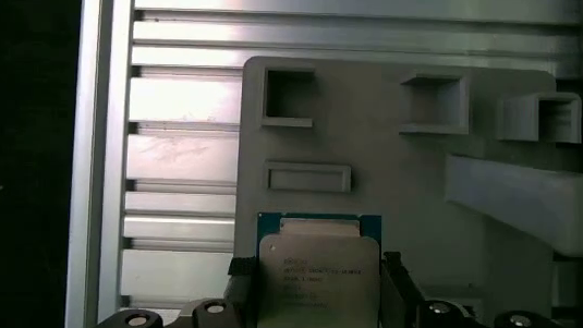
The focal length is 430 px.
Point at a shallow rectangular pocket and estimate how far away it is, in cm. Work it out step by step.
Position in the image: (307, 178)
Edges: (267, 175), (351, 179)
Span in the image = √((351 - 267)² + (179 - 175)²) = 84 px
Actual span ≈ 5.5 cm
Distance = focal length × actual span / span in the image = 430 × 5.5 / 84 = 28.2 cm
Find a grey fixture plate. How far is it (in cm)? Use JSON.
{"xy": [403, 178], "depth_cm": 29.5}
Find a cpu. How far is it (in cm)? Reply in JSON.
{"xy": [317, 283], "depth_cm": 15.1}
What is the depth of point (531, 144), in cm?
29.7
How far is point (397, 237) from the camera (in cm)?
29.3
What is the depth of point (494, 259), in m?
0.293
